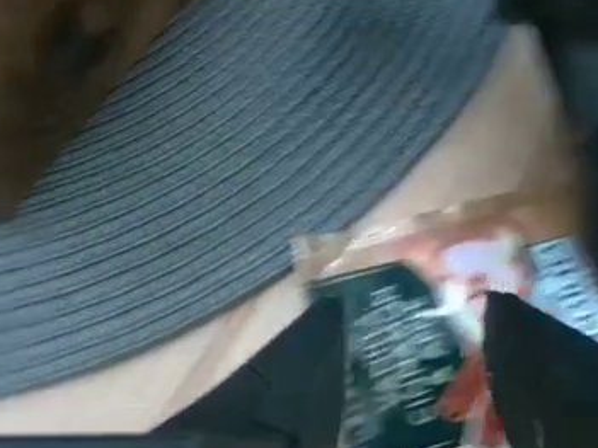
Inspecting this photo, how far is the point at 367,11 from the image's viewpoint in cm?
17.6

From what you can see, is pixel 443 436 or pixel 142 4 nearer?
pixel 443 436

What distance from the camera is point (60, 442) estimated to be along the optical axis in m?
0.038

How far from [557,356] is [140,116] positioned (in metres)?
0.141

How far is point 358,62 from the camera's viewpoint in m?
0.168

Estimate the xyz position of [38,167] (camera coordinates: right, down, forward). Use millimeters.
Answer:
(-74, -16, 167)

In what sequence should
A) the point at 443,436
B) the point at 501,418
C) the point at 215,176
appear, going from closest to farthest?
the point at 501,418
the point at 443,436
the point at 215,176

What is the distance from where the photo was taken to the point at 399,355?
126mm

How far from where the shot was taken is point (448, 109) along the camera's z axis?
0.512 feet

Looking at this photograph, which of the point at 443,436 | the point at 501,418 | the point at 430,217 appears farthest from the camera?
the point at 430,217

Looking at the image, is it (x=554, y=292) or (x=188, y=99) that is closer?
(x=554, y=292)

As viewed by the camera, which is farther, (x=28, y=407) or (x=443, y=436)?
(x=28, y=407)

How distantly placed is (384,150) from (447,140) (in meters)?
0.018

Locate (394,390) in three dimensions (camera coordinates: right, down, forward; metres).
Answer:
(0.022, 0.037, 0.123)

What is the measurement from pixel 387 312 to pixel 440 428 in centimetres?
2.8

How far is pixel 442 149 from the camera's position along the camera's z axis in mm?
153

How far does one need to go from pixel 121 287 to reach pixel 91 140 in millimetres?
47

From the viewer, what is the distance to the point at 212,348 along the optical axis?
14.6 cm

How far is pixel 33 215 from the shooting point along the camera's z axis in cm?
16.8

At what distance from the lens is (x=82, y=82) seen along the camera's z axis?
0.164m

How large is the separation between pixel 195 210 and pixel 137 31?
59 mm

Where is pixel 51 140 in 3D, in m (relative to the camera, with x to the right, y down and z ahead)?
(-0.070, -0.024, 0.166)

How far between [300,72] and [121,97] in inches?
2.20
